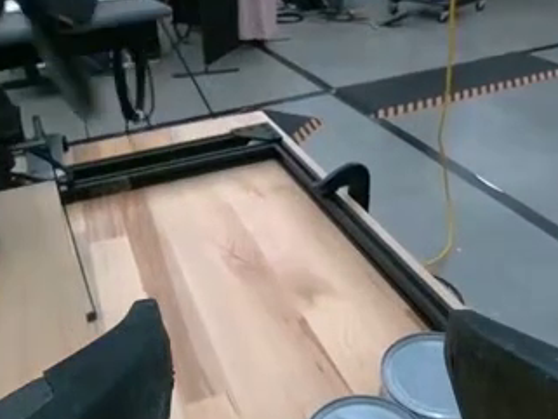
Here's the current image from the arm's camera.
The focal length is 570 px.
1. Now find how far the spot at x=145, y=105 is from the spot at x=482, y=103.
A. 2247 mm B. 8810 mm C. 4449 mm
A. 2247 mm
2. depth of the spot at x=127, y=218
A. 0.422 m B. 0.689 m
B. 0.689 m
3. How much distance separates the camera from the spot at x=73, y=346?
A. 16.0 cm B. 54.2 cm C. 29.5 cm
C. 29.5 cm
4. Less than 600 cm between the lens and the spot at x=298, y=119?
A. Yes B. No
A. Yes
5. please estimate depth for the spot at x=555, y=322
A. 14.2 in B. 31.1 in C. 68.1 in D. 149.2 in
C. 68.1 in
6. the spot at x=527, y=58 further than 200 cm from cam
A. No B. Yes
B. Yes
